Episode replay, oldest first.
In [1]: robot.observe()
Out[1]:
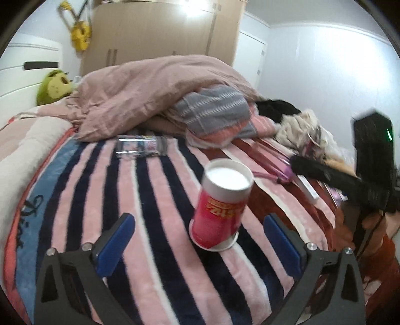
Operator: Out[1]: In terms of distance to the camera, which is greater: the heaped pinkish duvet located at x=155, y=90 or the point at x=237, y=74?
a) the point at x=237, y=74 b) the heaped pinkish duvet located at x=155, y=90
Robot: a
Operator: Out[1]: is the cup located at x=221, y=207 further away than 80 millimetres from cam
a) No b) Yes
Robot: b
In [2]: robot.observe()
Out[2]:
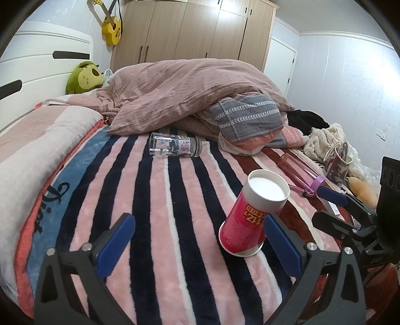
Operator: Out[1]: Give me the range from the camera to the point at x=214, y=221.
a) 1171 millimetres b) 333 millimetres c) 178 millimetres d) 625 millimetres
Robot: c
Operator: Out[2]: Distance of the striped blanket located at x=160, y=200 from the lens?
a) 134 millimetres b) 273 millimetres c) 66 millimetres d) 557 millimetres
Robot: b
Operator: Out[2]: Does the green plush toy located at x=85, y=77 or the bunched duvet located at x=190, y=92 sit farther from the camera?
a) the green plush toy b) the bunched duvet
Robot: a
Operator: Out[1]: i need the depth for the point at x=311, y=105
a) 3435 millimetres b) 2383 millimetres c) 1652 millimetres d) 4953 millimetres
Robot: c
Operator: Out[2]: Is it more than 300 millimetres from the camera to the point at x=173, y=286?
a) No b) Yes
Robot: a
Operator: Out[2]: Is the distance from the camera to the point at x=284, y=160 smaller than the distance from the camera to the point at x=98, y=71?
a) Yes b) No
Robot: a
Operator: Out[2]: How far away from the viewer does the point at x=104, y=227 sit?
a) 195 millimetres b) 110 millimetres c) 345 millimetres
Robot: a
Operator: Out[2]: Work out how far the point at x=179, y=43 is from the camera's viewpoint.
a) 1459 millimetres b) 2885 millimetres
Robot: a
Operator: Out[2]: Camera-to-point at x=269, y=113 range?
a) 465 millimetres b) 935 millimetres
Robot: a
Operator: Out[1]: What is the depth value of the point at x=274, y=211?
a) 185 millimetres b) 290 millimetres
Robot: b
